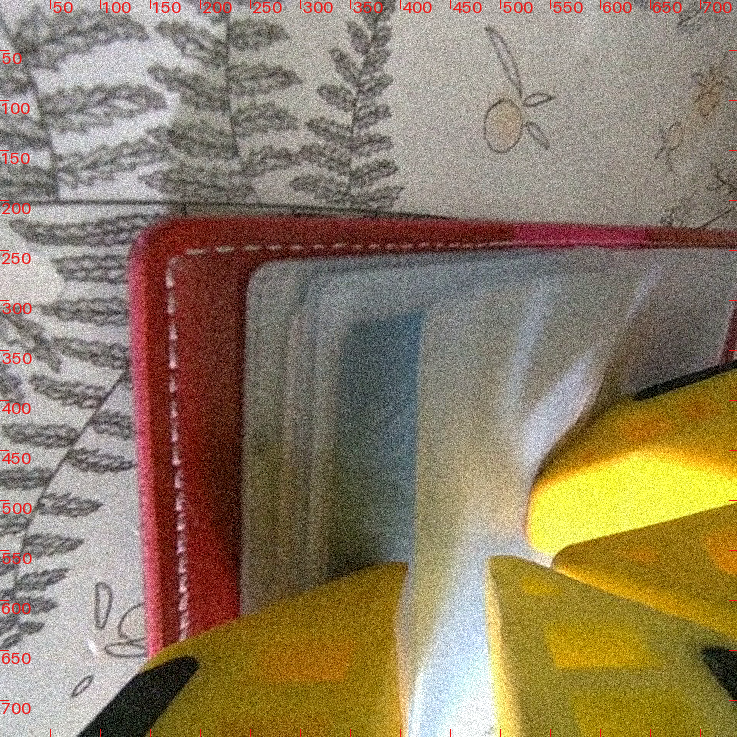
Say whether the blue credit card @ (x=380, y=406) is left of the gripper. yes
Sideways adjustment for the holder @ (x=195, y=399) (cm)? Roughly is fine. left: 3 centimetres
